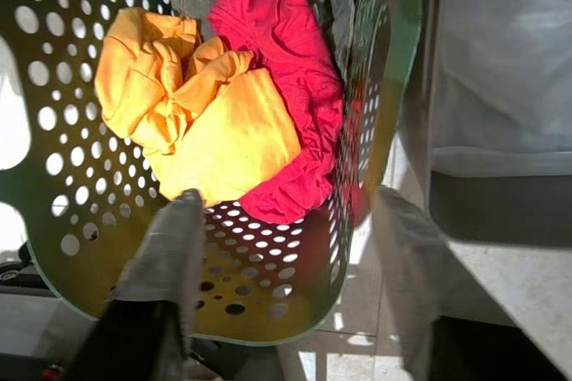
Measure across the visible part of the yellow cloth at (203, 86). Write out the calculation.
True span ≈ 15.8 cm
Endpoints: (135, 142), (248, 51)
Apparent span = √((248 − 135)² + (142 − 51)²) = 145 px
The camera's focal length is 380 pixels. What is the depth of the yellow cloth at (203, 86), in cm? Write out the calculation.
Depth = focal length × true span / apparent span = 380 × 15.8 / 145 = 41.4 cm
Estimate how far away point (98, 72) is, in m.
0.395
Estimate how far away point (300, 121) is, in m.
0.408
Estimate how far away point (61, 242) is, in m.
0.371
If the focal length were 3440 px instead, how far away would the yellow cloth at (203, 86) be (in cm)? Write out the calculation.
Depth = focal length × true span / apparent span = 3440 × 15.8 / 145 = 374.8 cm
